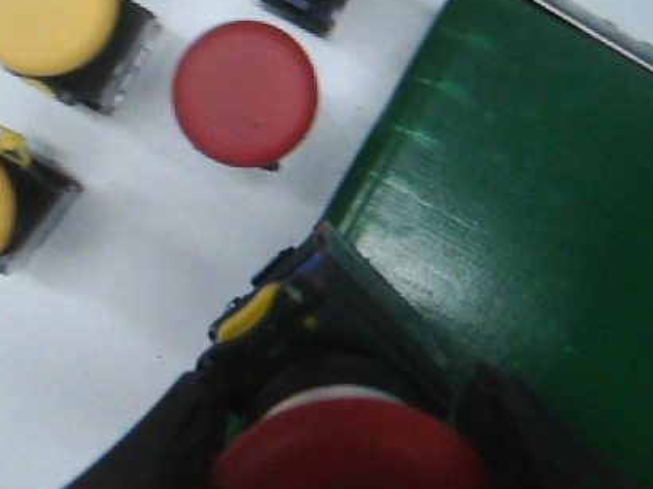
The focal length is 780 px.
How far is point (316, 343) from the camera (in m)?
0.13
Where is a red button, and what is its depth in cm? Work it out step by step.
Pixel: (242, 89)
Opposite edges: (194, 43), (295, 144)
Size in the image = √((295 − 194)² + (144 − 43)²) = 143 px
Physical size ≈ 3.6 cm
Distance = focal length × physical size ÷ size in the image = 780 × 3.6 ÷ 143 = 19.6 cm
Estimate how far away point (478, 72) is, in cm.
21.3
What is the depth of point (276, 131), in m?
0.20
